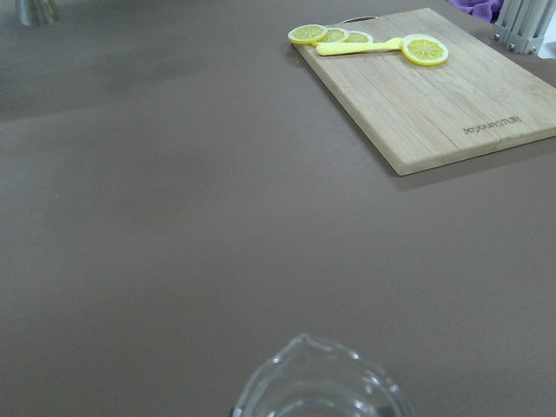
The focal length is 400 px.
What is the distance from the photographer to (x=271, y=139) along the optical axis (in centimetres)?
44.8

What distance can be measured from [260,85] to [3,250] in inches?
13.52

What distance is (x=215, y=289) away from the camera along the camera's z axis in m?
0.316

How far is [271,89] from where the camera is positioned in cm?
52.1

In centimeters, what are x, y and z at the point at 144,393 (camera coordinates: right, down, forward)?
(-8.8, 12.2, 26.3)

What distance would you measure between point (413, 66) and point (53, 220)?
1.485ft

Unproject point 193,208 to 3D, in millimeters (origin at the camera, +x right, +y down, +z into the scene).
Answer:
(-81, 2, 378)

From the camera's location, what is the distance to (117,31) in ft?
2.174

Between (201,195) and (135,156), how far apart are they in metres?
0.101

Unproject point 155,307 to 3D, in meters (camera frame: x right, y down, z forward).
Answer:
(-0.094, 0.076, 0.307)

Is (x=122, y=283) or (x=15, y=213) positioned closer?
(x=122, y=283)

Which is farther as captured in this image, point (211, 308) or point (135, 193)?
point (135, 193)

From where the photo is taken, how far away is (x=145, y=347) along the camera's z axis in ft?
0.935

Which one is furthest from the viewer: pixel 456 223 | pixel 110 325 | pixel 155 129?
pixel 155 129

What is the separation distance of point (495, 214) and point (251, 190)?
0.739ft

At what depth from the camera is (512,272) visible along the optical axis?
0.319 m

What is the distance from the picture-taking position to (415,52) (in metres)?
0.522

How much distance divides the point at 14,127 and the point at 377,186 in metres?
0.428

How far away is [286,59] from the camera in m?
0.576

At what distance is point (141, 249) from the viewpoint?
34.6 centimetres

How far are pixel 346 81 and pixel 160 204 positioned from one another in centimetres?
27.4

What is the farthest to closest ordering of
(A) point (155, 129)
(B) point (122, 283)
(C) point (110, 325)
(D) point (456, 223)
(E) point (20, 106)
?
(E) point (20, 106), (A) point (155, 129), (D) point (456, 223), (B) point (122, 283), (C) point (110, 325)

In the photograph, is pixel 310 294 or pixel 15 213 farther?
pixel 15 213
